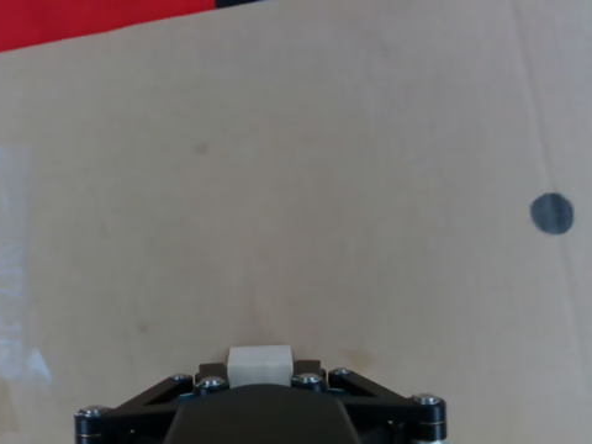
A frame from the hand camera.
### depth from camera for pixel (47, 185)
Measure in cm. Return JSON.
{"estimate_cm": 26.9}

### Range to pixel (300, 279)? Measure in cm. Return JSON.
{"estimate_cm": 28.0}

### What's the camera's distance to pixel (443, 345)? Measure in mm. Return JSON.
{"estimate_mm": 287}

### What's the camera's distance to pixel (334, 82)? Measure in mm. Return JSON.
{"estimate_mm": 281}

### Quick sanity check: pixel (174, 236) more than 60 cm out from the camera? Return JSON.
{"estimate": false}

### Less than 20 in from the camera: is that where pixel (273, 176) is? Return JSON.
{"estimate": true}

